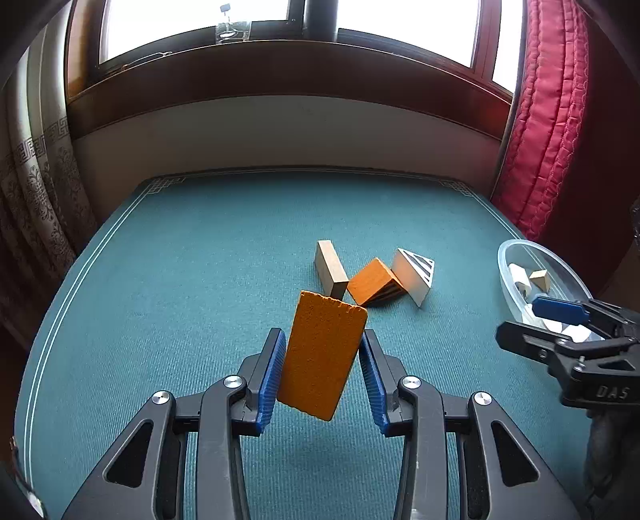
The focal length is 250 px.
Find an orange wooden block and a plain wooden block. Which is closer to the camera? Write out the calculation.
Orange wooden block: pixel (327, 329), depth ≈ 9.9 cm
Plain wooden block: pixel (332, 275), depth ≈ 21.2 cm
Comparison: 9.9 < 21.2
Closer: orange wooden block
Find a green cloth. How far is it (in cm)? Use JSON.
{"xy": [179, 289], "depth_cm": 21.8}
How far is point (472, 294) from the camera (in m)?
0.244
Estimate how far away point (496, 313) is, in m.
0.226
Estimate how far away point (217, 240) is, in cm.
28.0
